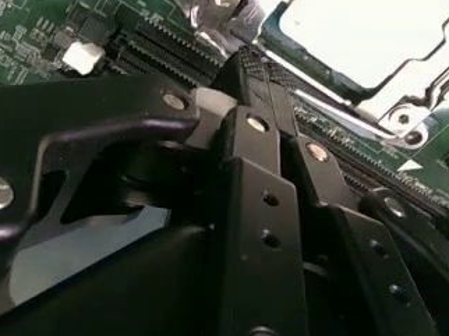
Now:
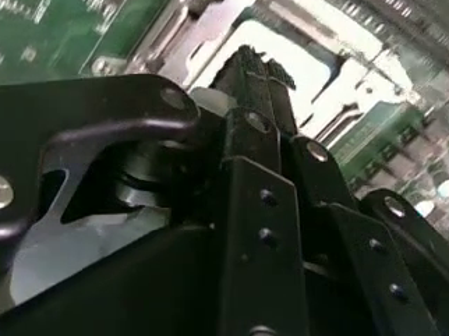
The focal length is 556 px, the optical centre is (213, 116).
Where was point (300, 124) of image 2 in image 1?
[426, 55]
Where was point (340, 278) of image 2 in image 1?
on the gripper
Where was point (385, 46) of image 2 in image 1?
out of view
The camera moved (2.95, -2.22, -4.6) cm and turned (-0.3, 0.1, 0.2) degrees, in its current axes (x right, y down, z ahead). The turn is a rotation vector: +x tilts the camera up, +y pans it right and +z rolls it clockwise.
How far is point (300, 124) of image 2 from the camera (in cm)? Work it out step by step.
Same point in image 1: (426, 55)
Lens distortion: small
Corrected for the turn = (426, 55) rotated by (0.3, -0.1, -0.2) degrees = (425, 51)
Disparity in x = 425 - 300 = 125 px
Pixels from centre = 425 - 213 = 212 px
Depth = (focal length * move right - pixels from centre * move ahead) / disparity = (556 * 2.95 - 212 * (-4.6)) / 125 = (1640.2 - (-975.2)) / 125 = 2615.4 / 125 = 20.9 cm
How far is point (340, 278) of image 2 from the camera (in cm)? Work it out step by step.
Same point in image 1: it moves with the camera, so can't triangulate
Depth by eye: about 8.8 cm
